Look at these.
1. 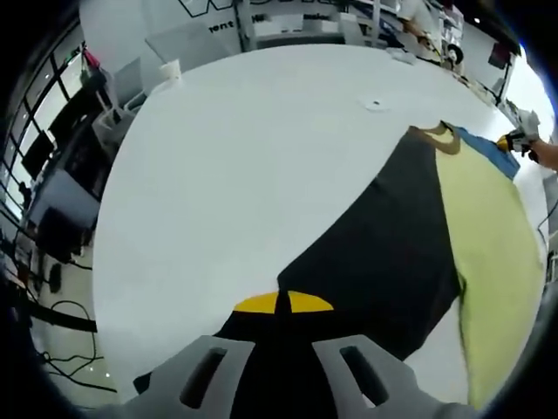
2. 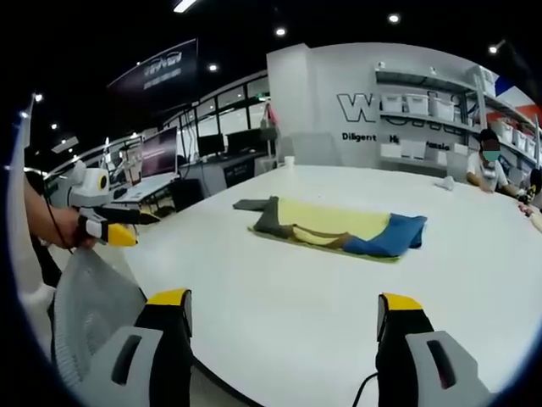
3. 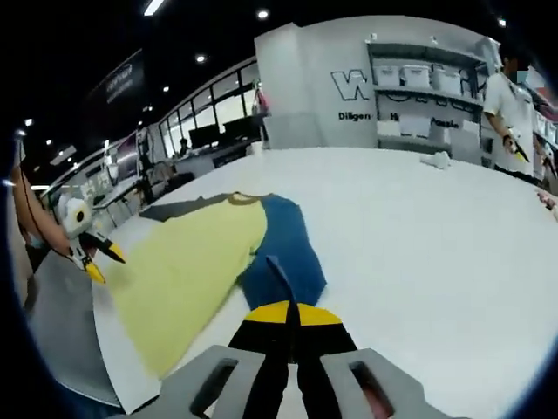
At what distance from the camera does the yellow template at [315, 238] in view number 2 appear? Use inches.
About 14.7 inches
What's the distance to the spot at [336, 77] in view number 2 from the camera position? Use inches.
About 82.8 inches
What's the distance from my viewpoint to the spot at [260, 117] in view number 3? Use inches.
About 97.3 inches
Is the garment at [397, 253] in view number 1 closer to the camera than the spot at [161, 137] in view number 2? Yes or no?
Yes
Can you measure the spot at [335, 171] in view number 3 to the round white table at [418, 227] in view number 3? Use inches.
About 14.0 inches
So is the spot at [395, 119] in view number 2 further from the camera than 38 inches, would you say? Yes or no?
Yes
